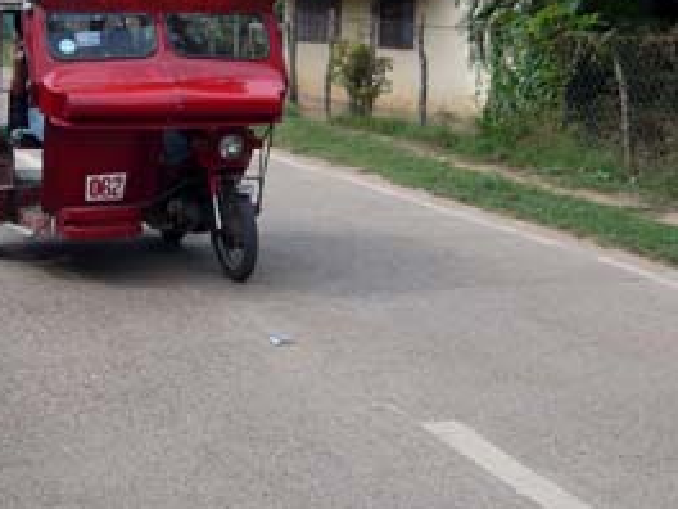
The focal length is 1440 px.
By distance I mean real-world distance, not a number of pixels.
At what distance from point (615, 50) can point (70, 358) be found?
9386mm

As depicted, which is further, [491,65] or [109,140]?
[491,65]

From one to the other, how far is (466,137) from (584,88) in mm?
2573

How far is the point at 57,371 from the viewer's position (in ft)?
23.7

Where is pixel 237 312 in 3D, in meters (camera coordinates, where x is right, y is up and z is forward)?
(-0.61, -0.35, 8.66)

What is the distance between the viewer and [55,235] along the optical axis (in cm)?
963

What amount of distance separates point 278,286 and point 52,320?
170 centimetres

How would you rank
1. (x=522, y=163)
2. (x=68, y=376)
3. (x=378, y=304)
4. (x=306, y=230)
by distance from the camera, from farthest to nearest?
(x=522, y=163) → (x=306, y=230) → (x=378, y=304) → (x=68, y=376)

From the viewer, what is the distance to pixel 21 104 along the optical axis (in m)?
9.96

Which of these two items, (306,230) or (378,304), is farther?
(306,230)

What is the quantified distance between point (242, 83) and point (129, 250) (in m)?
1.94

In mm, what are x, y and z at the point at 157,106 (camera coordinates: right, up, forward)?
(-1129, 922, 8931)

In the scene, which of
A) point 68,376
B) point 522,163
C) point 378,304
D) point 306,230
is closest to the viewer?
point 68,376

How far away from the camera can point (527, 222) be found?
12.7 metres

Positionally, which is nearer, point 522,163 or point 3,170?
point 3,170

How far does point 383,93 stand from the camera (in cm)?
2287

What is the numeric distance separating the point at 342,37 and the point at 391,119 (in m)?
4.09

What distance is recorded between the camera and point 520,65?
17.8m

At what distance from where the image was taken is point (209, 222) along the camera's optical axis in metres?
9.73

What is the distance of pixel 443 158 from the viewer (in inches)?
693

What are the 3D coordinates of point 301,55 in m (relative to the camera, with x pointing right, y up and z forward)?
(-0.68, 3.71, 26.79)

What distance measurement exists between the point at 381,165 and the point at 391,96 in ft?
22.3

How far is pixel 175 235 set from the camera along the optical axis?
1054cm
